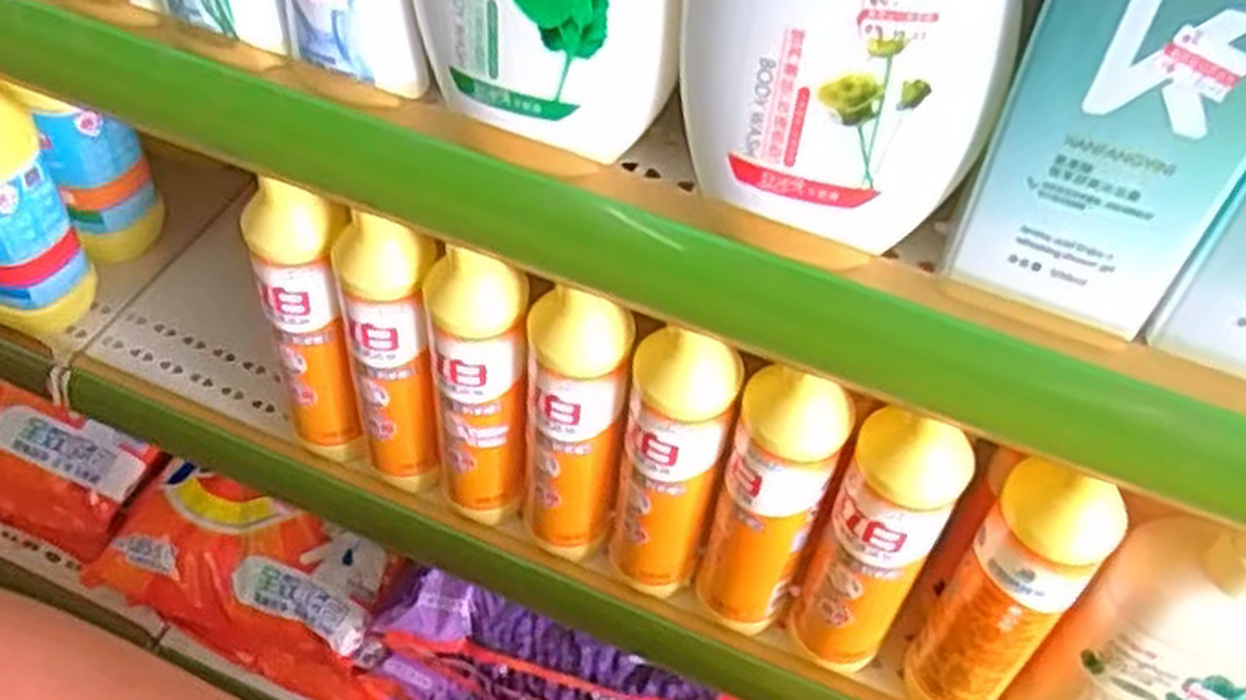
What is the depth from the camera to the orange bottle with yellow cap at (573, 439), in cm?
61.1
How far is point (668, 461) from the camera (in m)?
0.58
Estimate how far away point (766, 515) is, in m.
0.57
